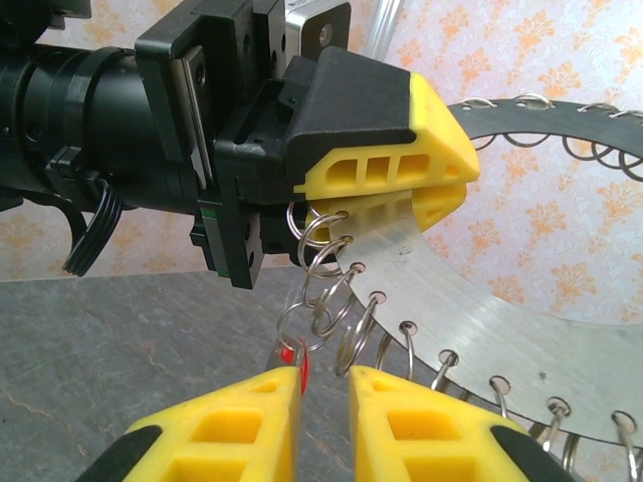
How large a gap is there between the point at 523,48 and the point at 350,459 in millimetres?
622

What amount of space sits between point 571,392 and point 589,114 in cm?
13.2

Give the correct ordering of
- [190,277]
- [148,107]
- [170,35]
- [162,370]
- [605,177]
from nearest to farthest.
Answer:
[170,35] < [148,107] < [162,370] < [605,177] < [190,277]

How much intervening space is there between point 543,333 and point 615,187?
54.5 centimetres

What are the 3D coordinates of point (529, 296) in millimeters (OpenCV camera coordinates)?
(306, 88, 584)

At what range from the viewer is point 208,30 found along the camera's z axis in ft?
0.354

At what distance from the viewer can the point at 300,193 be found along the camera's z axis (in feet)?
0.404

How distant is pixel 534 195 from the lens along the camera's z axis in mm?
584

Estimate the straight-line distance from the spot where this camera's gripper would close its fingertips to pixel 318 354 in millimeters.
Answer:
502

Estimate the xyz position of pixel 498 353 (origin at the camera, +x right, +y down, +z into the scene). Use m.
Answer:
(0.039, 0.026, 0.087)

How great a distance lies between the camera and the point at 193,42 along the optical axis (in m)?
0.104

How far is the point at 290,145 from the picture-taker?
0.111 meters

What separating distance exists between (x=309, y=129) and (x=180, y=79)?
0.036m

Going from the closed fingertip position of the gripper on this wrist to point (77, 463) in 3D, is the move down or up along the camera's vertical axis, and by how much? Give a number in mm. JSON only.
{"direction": "down", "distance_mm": 157}

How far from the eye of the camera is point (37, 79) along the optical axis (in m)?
0.129

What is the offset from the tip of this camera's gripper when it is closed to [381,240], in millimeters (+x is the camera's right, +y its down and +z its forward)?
(16, -34, 24)

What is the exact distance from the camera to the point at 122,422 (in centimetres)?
37.9

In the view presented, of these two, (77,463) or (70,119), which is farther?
(77,463)

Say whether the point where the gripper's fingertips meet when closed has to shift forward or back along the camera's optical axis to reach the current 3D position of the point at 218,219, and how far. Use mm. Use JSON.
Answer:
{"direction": "forward", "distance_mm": 38}

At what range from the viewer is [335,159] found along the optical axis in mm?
117

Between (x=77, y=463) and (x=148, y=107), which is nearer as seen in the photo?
(x=148, y=107)

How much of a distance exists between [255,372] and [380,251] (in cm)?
43.6

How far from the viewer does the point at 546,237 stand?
1.873ft

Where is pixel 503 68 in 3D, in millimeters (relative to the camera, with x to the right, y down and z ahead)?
(283, -268, 618)

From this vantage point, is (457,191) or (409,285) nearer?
(409,285)

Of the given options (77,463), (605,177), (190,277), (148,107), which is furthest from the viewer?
(190,277)

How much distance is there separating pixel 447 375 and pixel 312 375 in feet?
1.558
